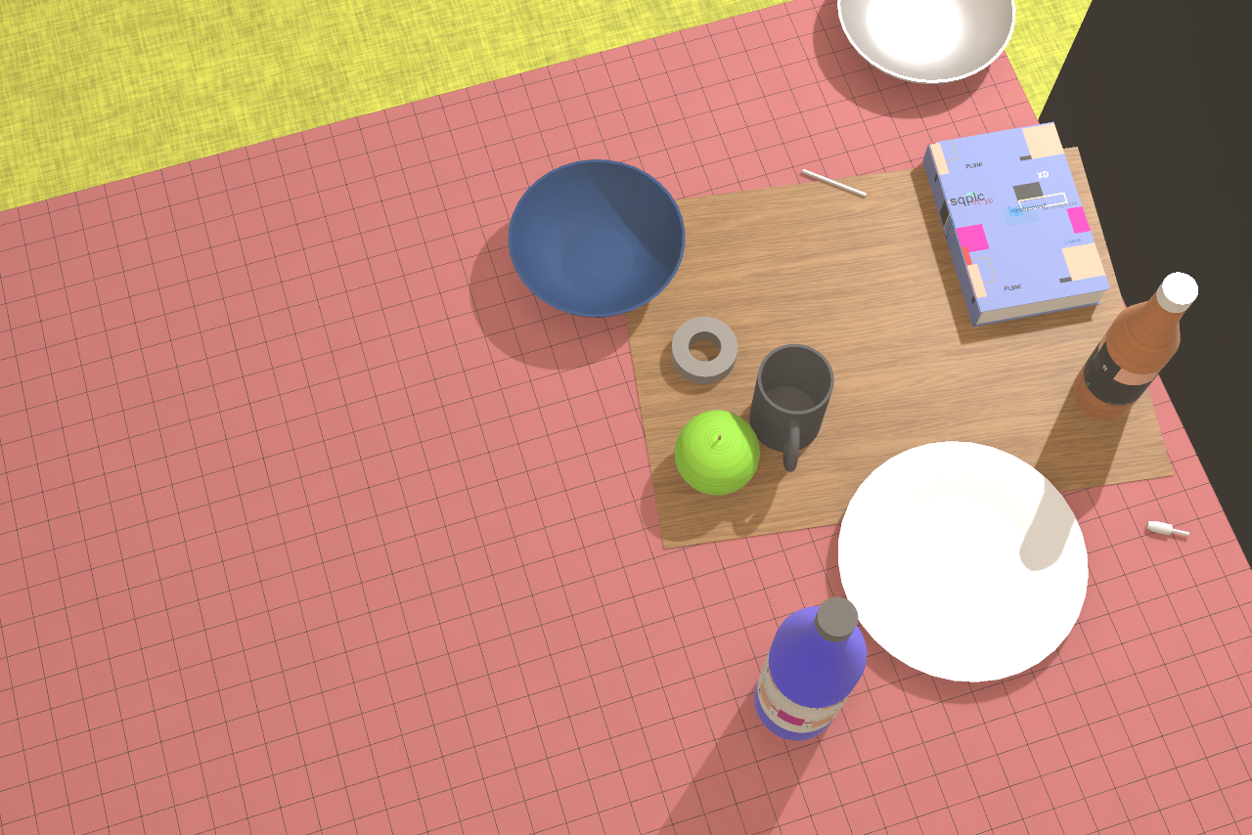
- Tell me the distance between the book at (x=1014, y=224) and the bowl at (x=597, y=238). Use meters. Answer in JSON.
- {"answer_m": 0.42}
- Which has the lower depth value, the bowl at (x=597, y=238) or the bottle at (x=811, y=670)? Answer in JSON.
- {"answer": "bottle"}
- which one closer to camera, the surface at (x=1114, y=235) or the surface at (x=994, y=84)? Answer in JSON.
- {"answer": "surface at (x=994, y=84)"}
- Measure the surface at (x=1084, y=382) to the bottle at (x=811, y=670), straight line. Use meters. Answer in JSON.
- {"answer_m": 0.47}
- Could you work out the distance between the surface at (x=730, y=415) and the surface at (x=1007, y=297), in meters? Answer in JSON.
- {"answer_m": 0.31}
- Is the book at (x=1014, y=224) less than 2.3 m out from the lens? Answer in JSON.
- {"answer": true}
